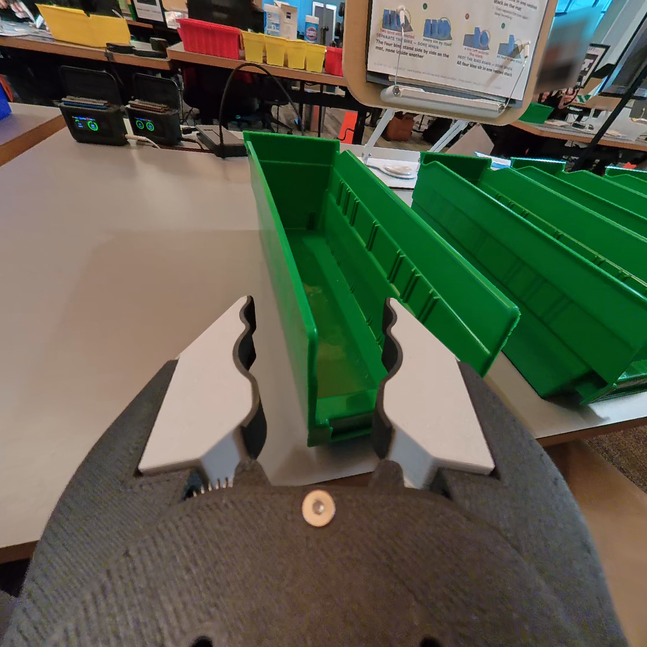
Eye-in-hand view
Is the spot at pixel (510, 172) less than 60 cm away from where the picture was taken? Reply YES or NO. YES
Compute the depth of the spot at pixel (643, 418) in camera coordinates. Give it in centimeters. Approx. 22.6 cm
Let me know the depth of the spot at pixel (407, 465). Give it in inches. Approx. 2.7 in
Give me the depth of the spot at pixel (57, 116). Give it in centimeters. Approx. 51.4 cm
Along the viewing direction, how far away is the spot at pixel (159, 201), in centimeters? Approx. 35.9 cm
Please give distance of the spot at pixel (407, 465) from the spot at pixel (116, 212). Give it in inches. Approx. 16.2 in
